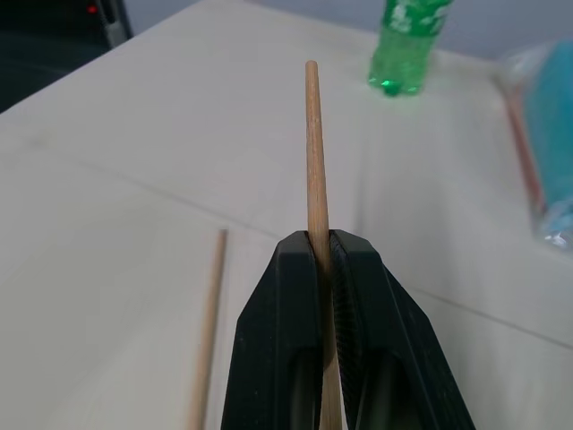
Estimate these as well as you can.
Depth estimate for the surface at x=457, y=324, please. 0.226 m
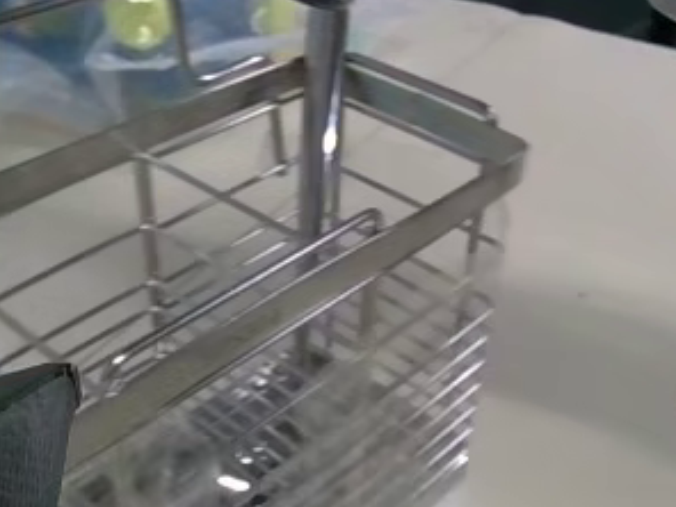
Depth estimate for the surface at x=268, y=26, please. 0.553 m
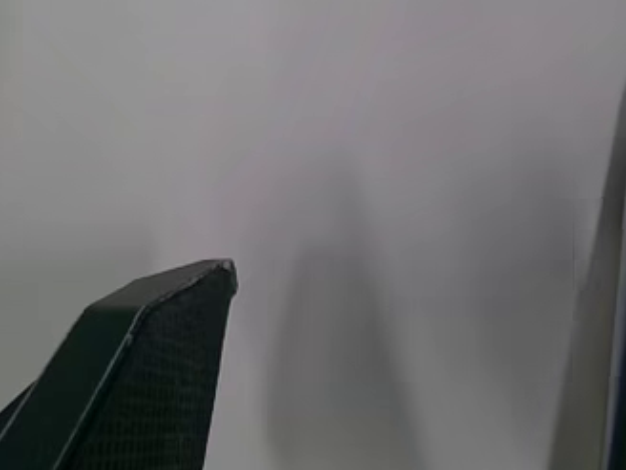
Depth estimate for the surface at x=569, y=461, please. 0.117 m
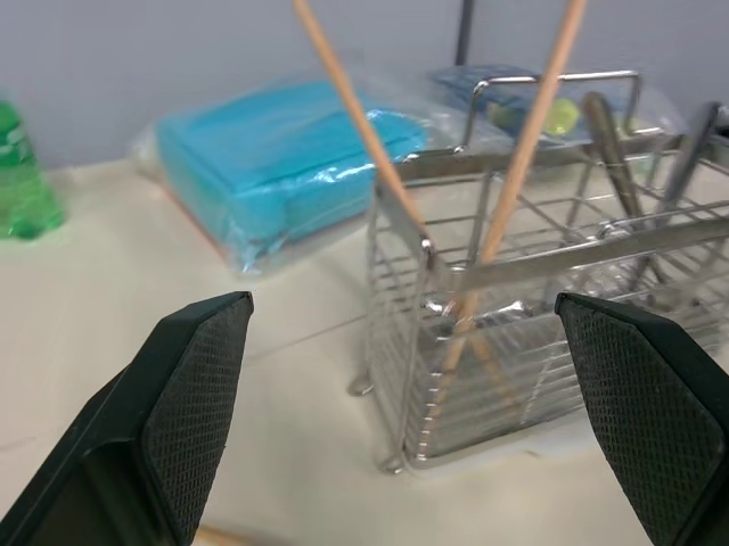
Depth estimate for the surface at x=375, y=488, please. 0.231 m
